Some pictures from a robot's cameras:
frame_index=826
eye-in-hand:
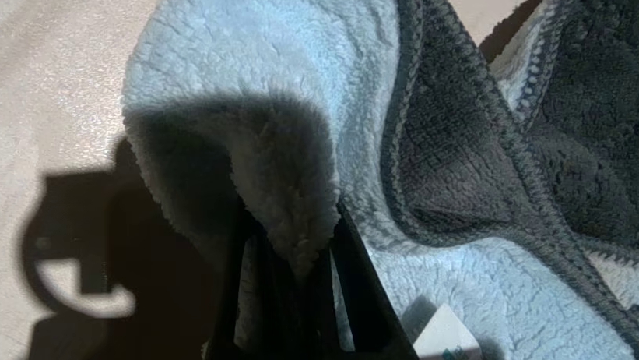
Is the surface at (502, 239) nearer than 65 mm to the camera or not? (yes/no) no
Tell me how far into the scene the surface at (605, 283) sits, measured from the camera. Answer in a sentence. The surface at (605, 283) sits 167 mm from the camera.
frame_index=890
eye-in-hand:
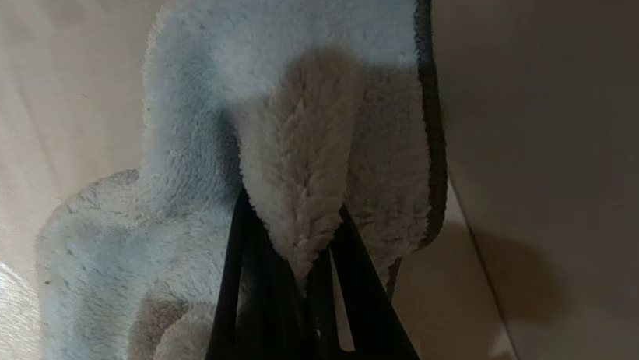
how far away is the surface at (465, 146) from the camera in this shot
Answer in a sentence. The surface at (465, 146) lies at roughly 214 mm from the camera.
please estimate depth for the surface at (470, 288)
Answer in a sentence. From the lens, the surface at (470, 288) is about 241 mm away.
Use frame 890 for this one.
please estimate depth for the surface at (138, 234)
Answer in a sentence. Relative to the camera, the surface at (138, 234) sits at a depth of 137 mm.
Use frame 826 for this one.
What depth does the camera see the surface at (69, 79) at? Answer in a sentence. The surface at (69, 79) lies at roughly 128 mm from the camera.
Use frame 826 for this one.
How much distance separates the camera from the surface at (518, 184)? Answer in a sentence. Measured from the camera, the surface at (518, 184) is 153 mm away.
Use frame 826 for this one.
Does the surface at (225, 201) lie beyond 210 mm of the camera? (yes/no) no
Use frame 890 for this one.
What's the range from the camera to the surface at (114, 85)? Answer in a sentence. The surface at (114, 85) appears at a camera distance of 197 mm.
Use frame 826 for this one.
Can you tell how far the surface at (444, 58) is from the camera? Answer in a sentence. The depth of the surface at (444, 58) is 141 mm.
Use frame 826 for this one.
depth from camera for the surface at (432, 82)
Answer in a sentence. Looking through the camera, the surface at (432, 82) is about 141 mm away.
